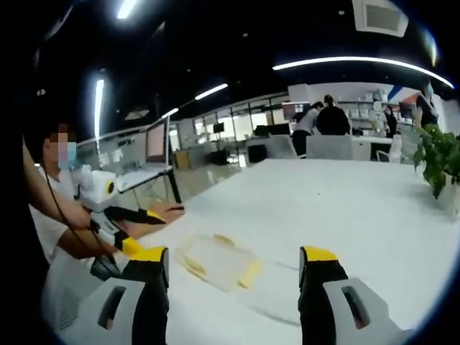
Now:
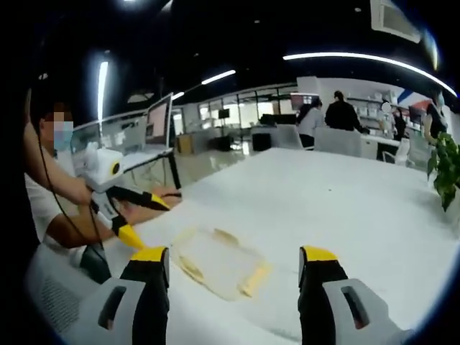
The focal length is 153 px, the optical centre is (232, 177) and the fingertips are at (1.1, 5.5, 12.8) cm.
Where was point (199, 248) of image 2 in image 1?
[201, 251]
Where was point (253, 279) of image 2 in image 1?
[249, 273]
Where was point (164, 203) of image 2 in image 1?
[160, 218]
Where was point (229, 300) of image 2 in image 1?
[228, 291]
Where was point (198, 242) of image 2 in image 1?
[199, 246]
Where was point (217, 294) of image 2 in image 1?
[217, 287]
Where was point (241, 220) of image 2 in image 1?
[238, 226]
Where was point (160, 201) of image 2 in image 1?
[157, 216]
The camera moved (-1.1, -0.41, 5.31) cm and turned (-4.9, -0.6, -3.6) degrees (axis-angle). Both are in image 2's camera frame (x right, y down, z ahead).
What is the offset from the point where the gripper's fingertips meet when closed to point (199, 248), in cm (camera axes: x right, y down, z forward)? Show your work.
In image 1: (201, 251)
Lens distortion: too large to triangulate
Depth ≈ 28.4 cm
Right of the camera ≈ -6.8 cm
Down from the camera ≈ 14.6 cm
From the fingertips = (right, down, depth) − fingertips = (-6.8, 14.6, 28.4) − (1.1, 5.5, 12.8) = (-7.9, 9.1, 15.6) cm
Would the fingertips close on that exact spot? no
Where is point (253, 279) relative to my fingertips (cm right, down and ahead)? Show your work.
In image 1: (249, 273)
Lens distortion: too large to triangulate
Depth ≈ 20.5 cm
Right of the camera ≈ 3.4 cm
Down from the camera ≈ 16.4 cm
From the fingertips = (right, down, depth) − fingertips = (3.4, 16.4, 20.5) − (1.1, 5.5, 12.8) = (2.3, 10.9, 7.7) cm
Would the fingertips close on that exact spot? no
